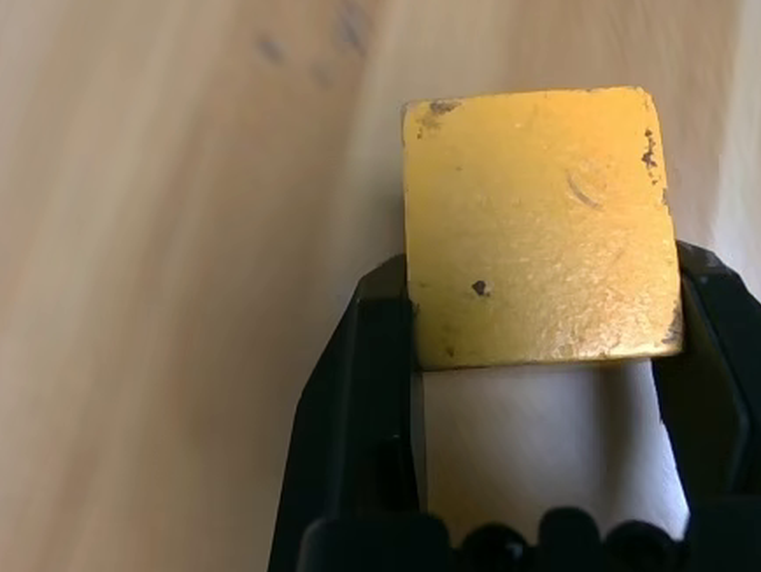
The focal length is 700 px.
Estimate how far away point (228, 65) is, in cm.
16.6
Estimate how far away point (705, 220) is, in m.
0.15
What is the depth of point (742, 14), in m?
0.16
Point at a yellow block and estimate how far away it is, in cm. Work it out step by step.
Pixel: (540, 223)
Endpoints: (404, 236), (671, 220)
Apparent span = √((671 - 404)² + (236 - 220)²) = 267 px
Physical span ≈ 4.3 cm
Depth = focal length · physical span / apparent span = 700 · 4.3 / 267 = 11.3 cm
